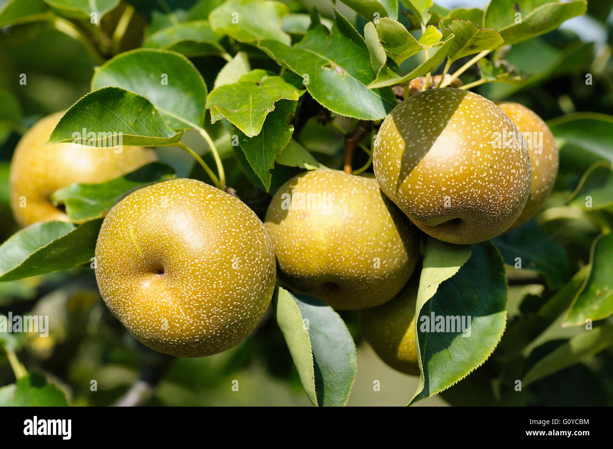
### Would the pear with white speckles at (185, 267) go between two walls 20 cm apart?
yes

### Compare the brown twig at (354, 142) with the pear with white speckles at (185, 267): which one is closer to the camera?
the pear with white speckles

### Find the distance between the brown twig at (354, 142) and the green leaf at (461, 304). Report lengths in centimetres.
about 9.2 cm

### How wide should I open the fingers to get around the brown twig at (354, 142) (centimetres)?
about 0.6 cm

